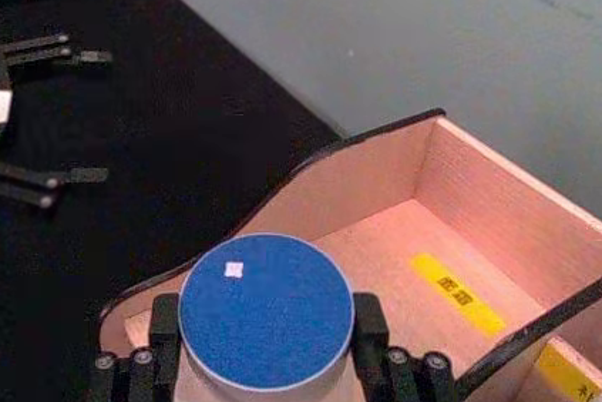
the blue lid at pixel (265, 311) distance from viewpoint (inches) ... 6
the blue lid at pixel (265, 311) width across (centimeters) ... 5
